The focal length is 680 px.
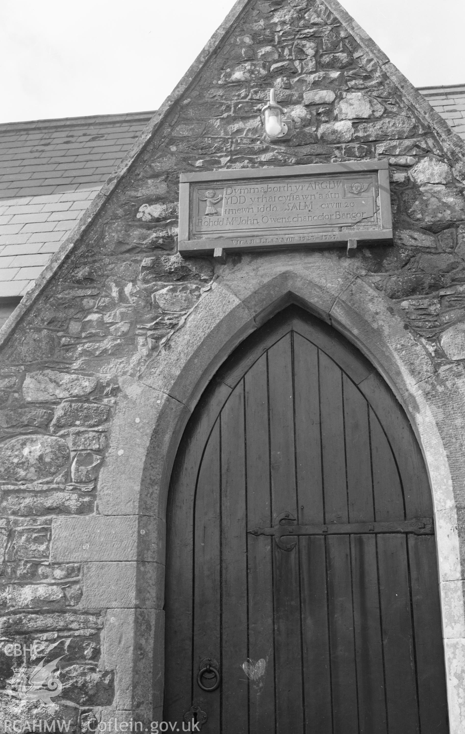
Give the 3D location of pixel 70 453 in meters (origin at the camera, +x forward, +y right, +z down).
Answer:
(3.86, -0.92, 0.49)

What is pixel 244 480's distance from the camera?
4.07m

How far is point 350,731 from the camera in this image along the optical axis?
3605mm

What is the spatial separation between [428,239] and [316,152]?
35.2 inches

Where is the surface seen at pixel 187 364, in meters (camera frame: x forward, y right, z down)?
(4.00, -0.26, -0.01)

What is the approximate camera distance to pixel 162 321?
4.06 metres

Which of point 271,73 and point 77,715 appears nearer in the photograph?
point 77,715

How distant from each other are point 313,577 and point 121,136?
18.5 ft

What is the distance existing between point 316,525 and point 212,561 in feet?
2.07

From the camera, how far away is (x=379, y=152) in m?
4.19

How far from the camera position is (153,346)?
4.02 m

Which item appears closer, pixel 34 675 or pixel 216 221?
pixel 34 675

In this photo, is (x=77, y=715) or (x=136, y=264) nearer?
(x=77, y=715)

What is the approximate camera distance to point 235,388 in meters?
4.23

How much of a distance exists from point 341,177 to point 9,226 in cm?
336

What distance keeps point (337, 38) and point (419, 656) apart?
379 centimetres

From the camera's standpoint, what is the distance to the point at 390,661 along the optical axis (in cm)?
367

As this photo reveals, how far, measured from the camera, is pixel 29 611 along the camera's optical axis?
3609 mm

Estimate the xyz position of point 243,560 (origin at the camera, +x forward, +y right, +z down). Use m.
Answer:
(3.92, 0.06, 1.11)

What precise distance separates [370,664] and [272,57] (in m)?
3.76

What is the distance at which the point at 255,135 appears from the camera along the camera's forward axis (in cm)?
434
